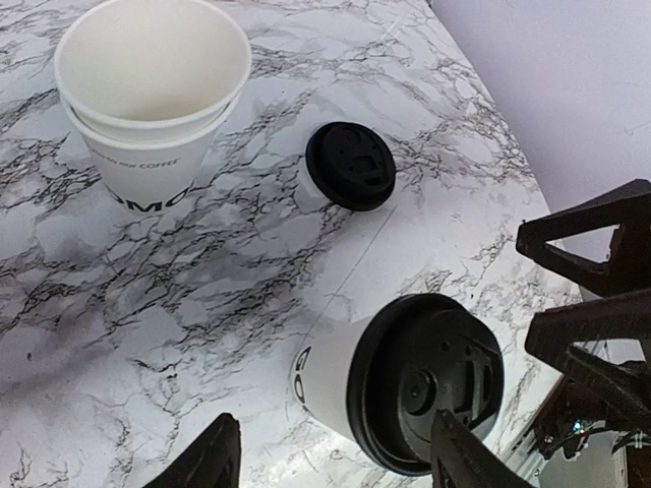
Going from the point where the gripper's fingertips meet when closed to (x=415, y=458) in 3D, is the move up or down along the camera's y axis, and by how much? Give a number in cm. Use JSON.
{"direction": "down", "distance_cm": 3.6}

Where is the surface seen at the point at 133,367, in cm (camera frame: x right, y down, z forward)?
(-12.5, 7.4, 18.4)

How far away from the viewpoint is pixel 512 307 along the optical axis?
0.365 m

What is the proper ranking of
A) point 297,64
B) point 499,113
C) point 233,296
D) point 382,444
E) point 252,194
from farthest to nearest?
point 499,113
point 297,64
point 252,194
point 233,296
point 382,444

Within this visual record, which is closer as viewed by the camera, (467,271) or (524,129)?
(467,271)

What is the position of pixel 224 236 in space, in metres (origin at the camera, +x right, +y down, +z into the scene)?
(-0.077, -0.010, 0.238)

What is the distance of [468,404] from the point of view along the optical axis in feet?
0.462

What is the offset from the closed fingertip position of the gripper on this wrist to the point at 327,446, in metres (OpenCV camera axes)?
(-0.004, 0.091, 0.132)

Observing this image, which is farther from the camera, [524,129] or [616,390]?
[524,129]

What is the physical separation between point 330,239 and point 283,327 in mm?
81

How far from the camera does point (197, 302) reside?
21.6 cm

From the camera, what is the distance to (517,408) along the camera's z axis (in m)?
0.328

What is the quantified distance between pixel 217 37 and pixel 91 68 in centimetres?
6.3

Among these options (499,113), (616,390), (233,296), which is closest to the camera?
(616,390)

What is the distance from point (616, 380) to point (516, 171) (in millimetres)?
448

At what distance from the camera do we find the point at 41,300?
0.165 m

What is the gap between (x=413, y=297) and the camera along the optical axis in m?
0.157

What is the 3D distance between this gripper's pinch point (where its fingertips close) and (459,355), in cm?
7.6

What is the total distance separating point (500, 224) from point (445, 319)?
0.310m

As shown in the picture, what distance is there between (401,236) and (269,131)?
0.151 metres

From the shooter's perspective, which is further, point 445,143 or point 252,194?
point 445,143

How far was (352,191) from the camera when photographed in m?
0.281

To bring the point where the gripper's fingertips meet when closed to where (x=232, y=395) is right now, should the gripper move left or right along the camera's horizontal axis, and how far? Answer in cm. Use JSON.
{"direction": "left", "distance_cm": 6.7}

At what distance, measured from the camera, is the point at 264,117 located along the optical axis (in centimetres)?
28.2

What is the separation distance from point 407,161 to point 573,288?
36.7 cm

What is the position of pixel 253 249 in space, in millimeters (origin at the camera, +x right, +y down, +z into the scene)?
(-56, -1, 245)

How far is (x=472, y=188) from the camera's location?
38.9 cm
